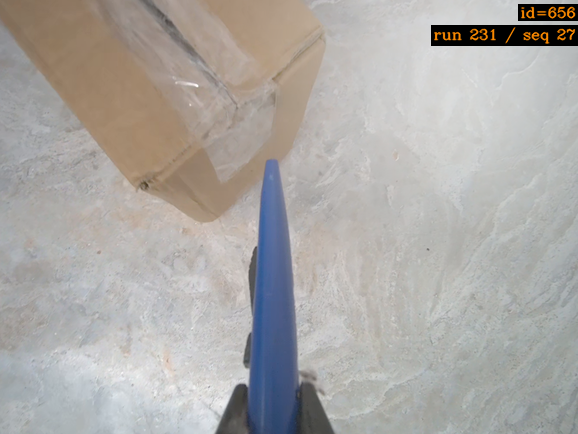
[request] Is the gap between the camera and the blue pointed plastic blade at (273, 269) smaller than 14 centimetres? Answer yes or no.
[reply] Yes.
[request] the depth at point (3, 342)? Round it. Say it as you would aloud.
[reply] Twenty-five centimetres.
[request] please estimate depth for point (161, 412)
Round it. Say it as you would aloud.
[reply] Twenty-seven centimetres.
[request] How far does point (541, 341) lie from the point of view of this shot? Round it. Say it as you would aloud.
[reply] Thirty-three centimetres.
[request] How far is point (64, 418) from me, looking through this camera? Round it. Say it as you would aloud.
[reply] Twenty-five centimetres.
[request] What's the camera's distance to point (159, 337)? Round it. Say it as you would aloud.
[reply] Twenty-seven centimetres.
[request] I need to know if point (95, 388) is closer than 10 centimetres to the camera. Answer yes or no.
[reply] No.
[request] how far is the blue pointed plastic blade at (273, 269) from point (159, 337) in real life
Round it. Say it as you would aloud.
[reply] Twenty-four centimetres.
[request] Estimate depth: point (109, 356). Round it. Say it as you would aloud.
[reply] Twenty-seven centimetres.
